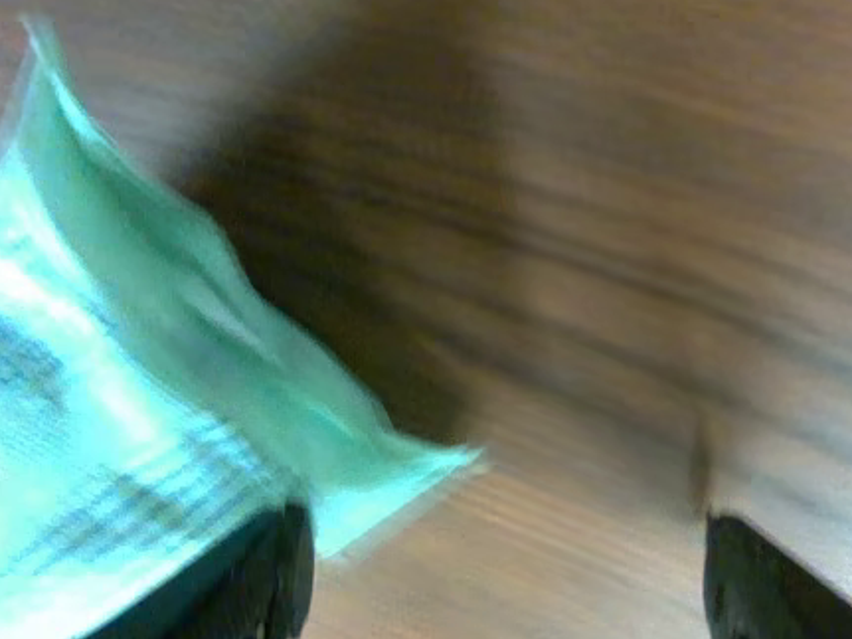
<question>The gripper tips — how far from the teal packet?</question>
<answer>6 centimeters</answer>
